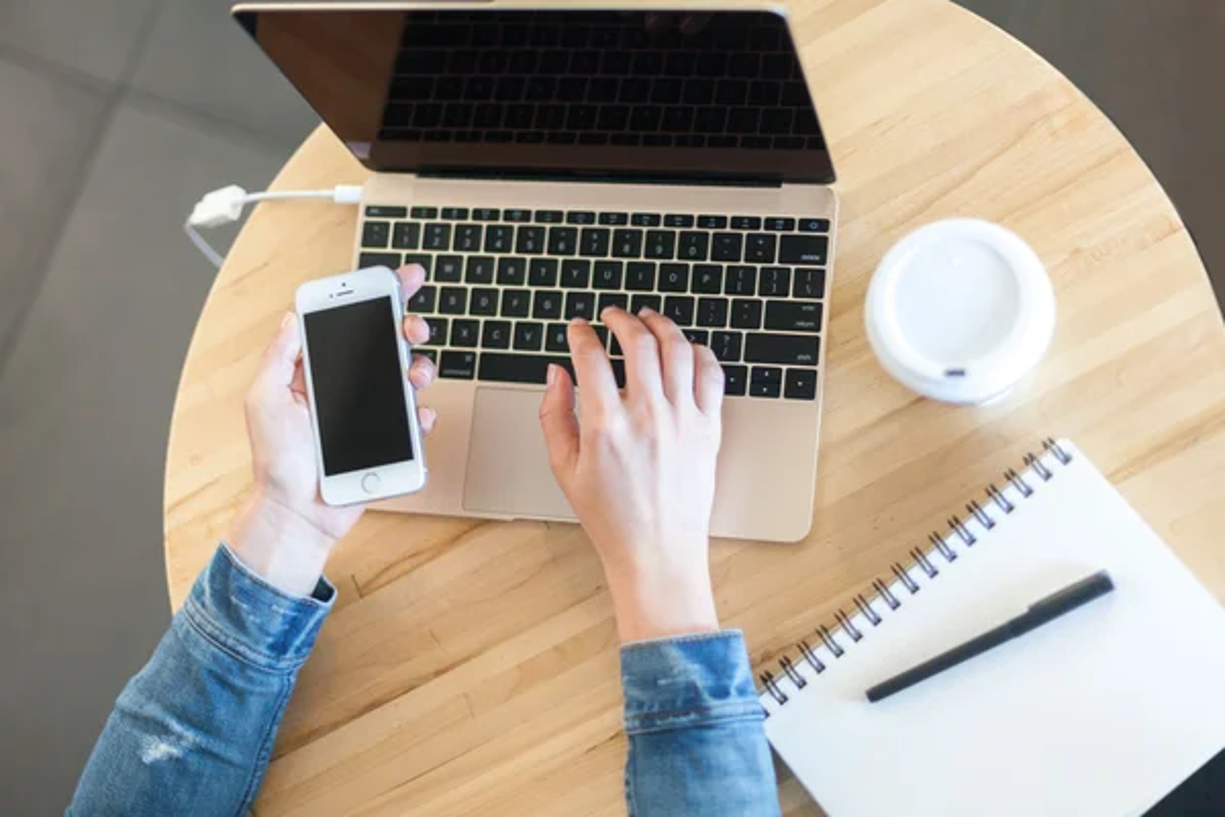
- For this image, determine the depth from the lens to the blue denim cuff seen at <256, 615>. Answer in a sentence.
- It's 90.1 centimeters away.
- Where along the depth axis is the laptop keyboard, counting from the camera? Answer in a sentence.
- That's 91.8 centimeters.
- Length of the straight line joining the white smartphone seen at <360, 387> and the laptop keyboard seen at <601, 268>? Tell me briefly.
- approx 15.0 centimeters
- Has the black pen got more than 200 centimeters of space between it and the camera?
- No.
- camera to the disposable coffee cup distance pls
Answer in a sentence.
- It's roughly 83.7 centimeters from the lens.
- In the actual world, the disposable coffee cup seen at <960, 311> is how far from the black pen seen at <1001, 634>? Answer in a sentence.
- I get 16.7 centimeters.
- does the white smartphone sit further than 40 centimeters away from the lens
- Yes.
